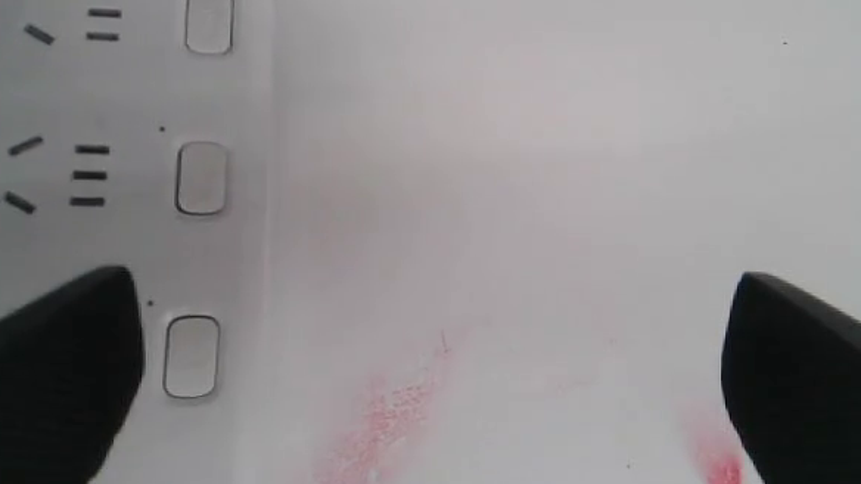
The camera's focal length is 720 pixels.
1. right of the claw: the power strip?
No.
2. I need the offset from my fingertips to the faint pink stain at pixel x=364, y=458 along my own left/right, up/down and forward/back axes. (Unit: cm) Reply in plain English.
1.7 cm left, 7.3 cm down and 5.7 cm forward in the hand's frame.
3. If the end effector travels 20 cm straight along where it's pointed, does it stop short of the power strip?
No.
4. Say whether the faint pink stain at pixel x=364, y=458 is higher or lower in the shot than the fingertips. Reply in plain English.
The faint pink stain at pixel x=364, y=458 is lower in the shot.
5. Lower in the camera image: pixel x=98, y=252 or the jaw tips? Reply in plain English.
In the camera image, the jaw tips appear lower than pixel x=98, y=252.
